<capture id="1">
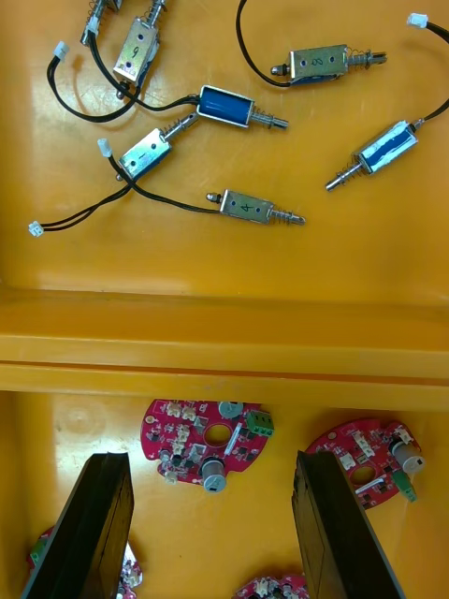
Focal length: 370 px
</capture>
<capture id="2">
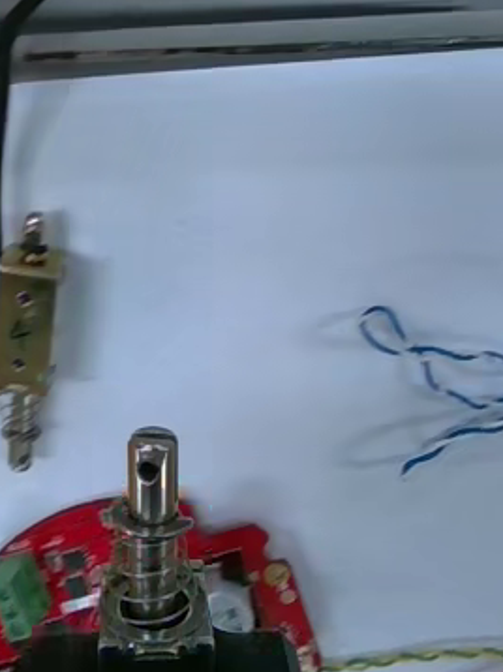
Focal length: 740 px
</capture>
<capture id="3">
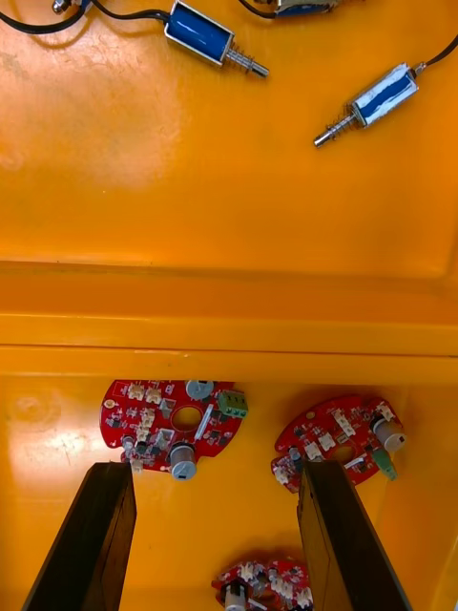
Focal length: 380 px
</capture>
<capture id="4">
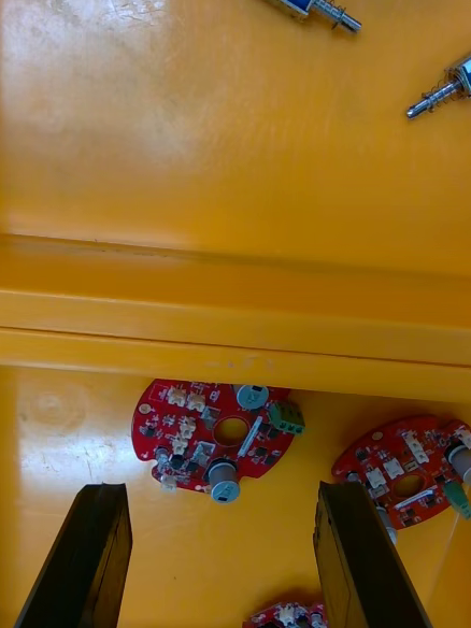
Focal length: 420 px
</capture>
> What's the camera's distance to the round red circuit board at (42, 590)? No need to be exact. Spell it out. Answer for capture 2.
one hundred eighty-five millimetres
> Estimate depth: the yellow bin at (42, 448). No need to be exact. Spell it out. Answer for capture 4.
two hundred forty-six millimetres
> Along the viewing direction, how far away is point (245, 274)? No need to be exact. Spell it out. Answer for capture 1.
two hundred thirty-nine millimetres
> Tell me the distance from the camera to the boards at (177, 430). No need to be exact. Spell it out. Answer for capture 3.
two hundred forty-five millimetres
